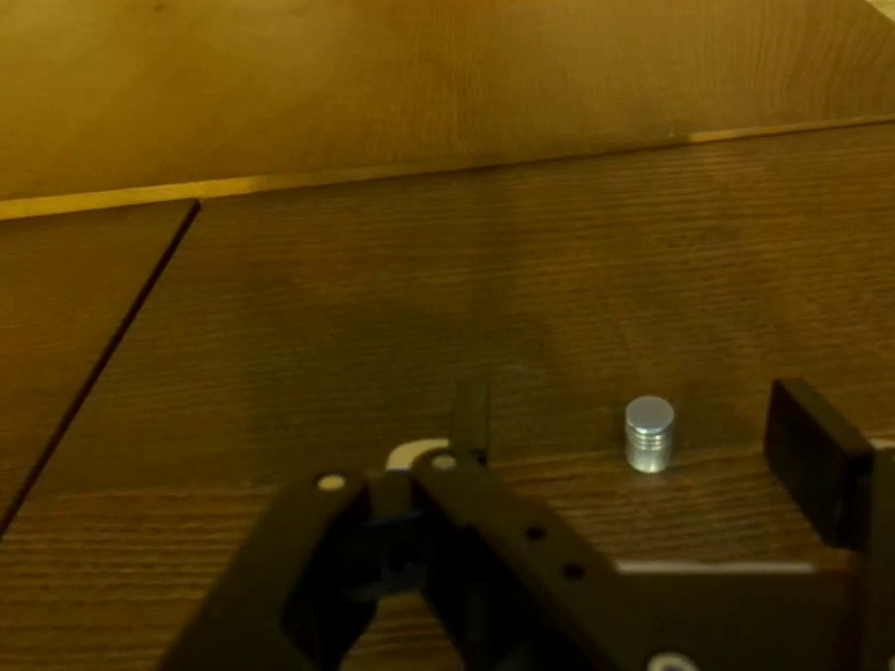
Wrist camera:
The distance between the camera and the small silver knob at (x=649, y=434) comes out to 17.3 centimetres.
The small silver knob at (x=649, y=434) has a width of 1.2 centimetres.
Taking its longest dimension, the small silver knob at (x=649, y=434) measures about 2.0 centimetres.
